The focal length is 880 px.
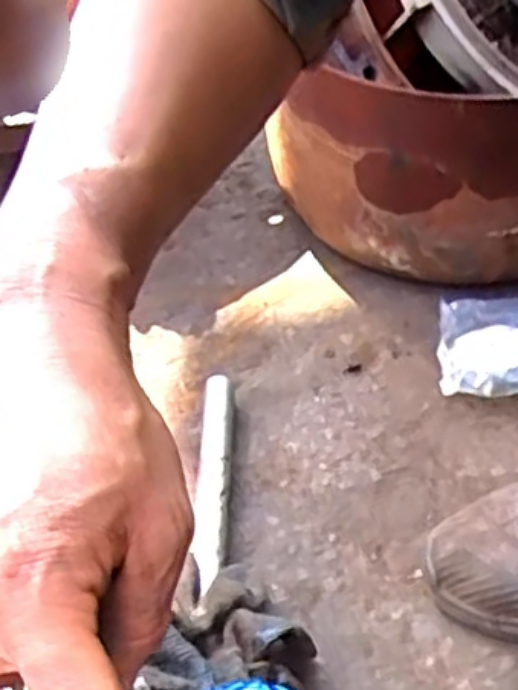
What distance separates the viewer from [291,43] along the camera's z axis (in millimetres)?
332

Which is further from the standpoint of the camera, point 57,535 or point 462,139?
point 462,139

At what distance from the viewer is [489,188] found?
62.4 centimetres

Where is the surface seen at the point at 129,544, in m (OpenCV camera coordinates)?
(-0.037, 0.058, 0.248)

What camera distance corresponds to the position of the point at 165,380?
0.670 metres

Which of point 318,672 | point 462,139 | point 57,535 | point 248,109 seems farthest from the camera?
point 462,139

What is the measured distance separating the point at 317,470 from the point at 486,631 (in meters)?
0.151

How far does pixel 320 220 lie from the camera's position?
72.8 centimetres

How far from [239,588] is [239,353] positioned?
0.740 feet

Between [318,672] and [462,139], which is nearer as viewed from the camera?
[318,672]

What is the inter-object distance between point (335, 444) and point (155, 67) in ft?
1.205

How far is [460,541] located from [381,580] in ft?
0.180

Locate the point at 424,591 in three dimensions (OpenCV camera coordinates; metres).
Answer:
(0.101, 0.152, 0.538)

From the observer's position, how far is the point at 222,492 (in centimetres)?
56.3

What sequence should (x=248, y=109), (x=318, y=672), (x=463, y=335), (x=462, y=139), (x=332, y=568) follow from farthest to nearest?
(x=463, y=335)
(x=462, y=139)
(x=332, y=568)
(x=318, y=672)
(x=248, y=109)

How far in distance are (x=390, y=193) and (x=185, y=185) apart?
0.347m

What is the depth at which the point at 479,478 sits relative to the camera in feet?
1.963

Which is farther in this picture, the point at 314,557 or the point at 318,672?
the point at 314,557

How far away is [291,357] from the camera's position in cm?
67.7

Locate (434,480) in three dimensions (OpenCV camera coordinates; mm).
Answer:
(117, 92, 599)

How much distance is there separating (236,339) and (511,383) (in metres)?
0.204

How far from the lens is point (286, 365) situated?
67.2cm

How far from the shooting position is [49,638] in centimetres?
21.5
